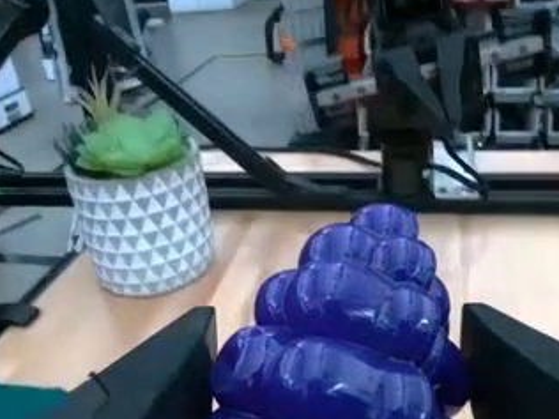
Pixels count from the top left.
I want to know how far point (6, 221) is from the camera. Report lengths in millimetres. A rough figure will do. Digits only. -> 2810
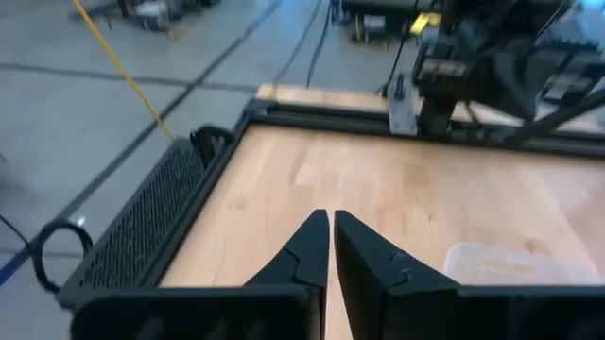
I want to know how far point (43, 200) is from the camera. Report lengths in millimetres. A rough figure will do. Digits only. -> 1634
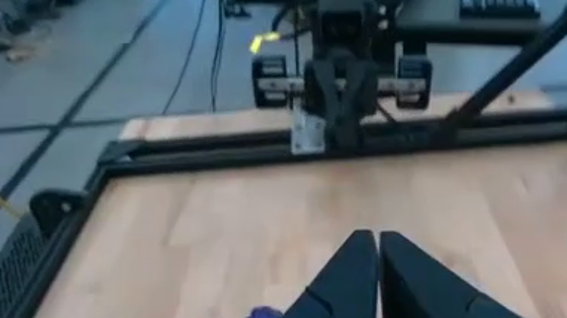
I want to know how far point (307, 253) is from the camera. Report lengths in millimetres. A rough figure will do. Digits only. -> 573
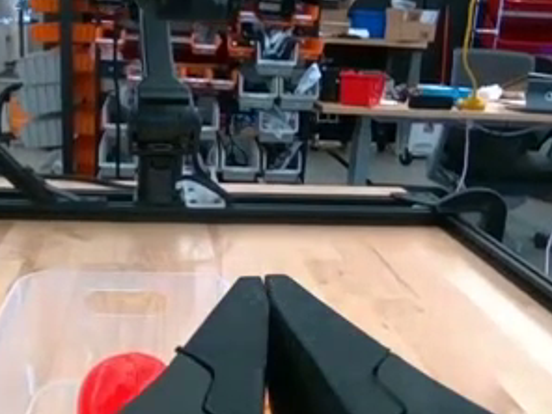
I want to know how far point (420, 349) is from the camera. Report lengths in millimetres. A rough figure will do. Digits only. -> 519
